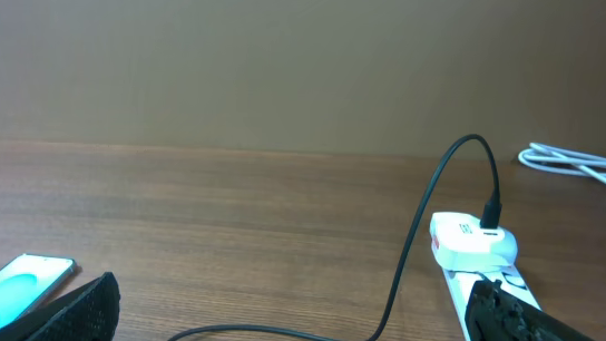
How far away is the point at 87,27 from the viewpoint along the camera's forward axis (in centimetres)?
57.8

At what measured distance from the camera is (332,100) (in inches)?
23.76

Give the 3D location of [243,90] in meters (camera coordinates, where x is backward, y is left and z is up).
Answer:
(-0.607, 0.101, 0.135)

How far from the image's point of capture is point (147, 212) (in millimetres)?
465

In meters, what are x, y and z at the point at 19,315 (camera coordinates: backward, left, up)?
(-0.305, 0.245, -0.126)

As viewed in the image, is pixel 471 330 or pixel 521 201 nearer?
pixel 471 330

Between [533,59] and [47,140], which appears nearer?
[533,59]

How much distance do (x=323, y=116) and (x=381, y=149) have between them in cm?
11.8

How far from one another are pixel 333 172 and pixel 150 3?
0.391 metres

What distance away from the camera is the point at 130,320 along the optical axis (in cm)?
31.3

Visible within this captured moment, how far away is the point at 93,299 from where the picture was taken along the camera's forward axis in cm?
8.2

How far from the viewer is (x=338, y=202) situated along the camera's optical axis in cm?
49.6

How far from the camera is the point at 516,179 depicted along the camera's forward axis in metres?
0.565

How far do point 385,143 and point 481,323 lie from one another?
55.5 centimetres

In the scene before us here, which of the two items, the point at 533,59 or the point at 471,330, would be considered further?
the point at 533,59

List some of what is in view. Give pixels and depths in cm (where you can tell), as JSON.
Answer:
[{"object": "cable", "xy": [401, 263]}, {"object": "socket", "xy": [476, 242], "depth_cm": 33.0}]

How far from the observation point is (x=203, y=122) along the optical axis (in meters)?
0.638

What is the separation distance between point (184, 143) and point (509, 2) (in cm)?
56.8
